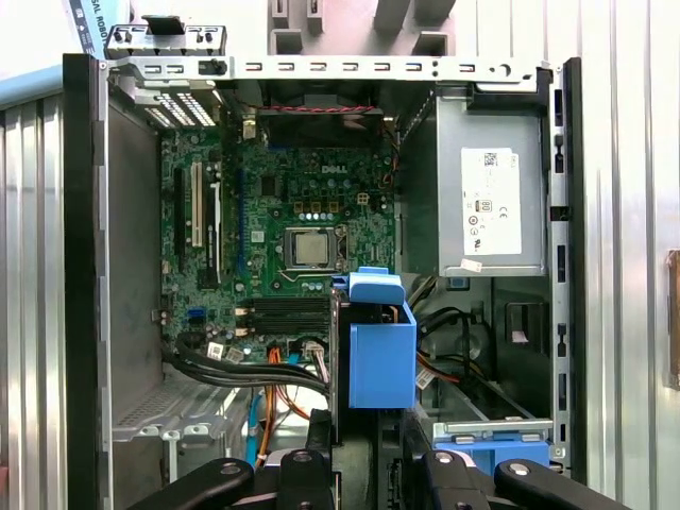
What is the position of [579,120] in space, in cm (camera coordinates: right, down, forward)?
(16.9, -9.9, 29.4)

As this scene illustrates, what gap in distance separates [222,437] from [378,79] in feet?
0.913

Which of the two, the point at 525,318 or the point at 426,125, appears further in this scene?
the point at 426,125

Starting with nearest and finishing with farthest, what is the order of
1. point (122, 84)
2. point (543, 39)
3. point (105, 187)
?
point (105, 187)
point (122, 84)
point (543, 39)

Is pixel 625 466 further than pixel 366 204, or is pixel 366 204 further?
pixel 625 466

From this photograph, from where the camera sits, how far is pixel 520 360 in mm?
381

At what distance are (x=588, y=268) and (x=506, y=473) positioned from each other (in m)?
0.439

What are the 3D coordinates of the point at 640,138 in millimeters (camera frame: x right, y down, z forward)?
(342, -139, 473)

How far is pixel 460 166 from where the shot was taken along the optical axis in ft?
1.000

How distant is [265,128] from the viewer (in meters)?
0.332

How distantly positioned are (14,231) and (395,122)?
1.379 ft

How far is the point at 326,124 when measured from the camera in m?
0.323

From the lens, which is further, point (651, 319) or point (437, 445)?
point (651, 319)

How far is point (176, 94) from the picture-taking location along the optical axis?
0.339 meters

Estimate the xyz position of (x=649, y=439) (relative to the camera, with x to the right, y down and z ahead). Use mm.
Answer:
(353, 204, 474)

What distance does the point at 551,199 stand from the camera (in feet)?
0.976

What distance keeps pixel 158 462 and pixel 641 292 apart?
21.93 inches

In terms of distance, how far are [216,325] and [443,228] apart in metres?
0.258

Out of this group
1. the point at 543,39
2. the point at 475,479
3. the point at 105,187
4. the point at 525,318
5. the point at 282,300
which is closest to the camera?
the point at 475,479

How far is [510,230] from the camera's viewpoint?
306 mm

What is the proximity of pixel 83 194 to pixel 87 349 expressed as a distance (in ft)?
0.339

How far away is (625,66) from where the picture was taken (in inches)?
18.63

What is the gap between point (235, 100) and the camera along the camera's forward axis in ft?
1.104
